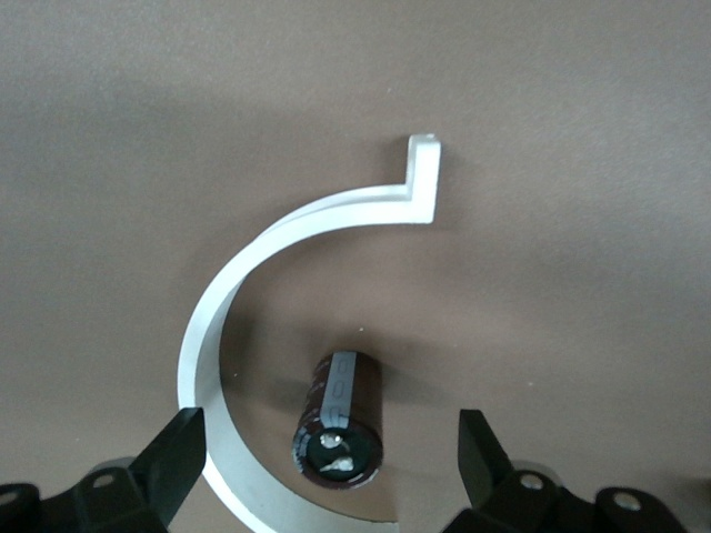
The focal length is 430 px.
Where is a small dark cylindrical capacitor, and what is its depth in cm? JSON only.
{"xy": [337, 450], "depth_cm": 13.8}
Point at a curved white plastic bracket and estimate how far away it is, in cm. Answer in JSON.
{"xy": [268, 508], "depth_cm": 18.0}
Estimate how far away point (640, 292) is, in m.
0.159
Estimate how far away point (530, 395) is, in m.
0.174
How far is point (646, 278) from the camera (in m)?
0.157
